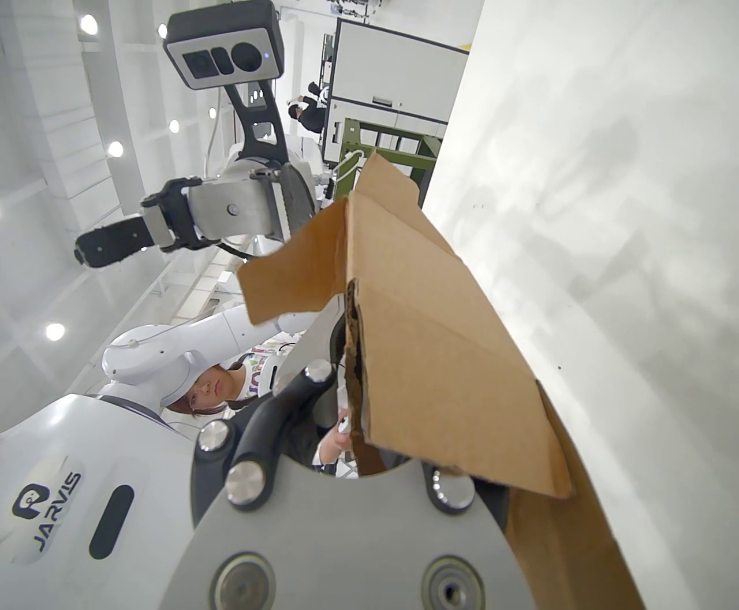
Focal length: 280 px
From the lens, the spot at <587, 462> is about 18.4 cm away.
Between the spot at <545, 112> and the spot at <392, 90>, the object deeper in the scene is the spot at <392, 90>.
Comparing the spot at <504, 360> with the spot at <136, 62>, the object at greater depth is the spot at <136, 62>.
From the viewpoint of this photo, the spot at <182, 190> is 17.8 cm away.
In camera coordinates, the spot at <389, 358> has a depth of 7.3 cm.
